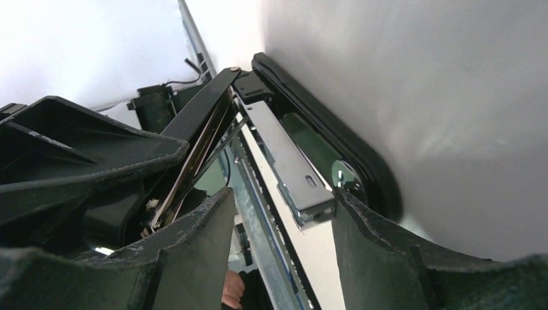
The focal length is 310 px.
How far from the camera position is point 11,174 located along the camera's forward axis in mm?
138

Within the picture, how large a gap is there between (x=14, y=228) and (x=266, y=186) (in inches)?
10.84

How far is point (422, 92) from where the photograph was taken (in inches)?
3.66

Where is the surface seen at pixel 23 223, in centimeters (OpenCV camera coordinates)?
(-11.8, 3.3, 14.7)

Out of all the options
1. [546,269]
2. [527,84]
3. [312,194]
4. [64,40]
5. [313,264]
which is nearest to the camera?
[546,269]

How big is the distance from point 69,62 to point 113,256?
0.84m

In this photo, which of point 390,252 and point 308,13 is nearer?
point 390,252

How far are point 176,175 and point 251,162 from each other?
0.967ft

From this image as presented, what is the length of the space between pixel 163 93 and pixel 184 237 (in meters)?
0.49

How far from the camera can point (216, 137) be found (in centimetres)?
18.9

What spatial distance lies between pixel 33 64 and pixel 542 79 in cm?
90.5

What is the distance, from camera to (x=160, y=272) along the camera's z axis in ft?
0.20

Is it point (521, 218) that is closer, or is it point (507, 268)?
point (507, 268)

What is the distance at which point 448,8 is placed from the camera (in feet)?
0.25

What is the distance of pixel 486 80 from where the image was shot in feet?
0.23

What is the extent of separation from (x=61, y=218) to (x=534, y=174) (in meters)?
0.19

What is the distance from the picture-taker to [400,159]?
114mm

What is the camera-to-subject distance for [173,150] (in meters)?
0.14

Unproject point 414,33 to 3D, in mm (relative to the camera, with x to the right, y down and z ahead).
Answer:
(42, -36, 89)

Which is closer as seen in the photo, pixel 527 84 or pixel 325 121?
pixel 527 84

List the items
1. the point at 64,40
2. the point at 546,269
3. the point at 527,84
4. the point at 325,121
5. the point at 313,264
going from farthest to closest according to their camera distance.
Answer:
the point at 64,40
the point at 313,264
the point at 325,121
the point at 527,84
the point at 546,269

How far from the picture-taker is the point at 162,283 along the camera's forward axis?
0.204ft

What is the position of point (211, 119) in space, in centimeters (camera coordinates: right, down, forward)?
(-3.7, -2.1, 18.4)
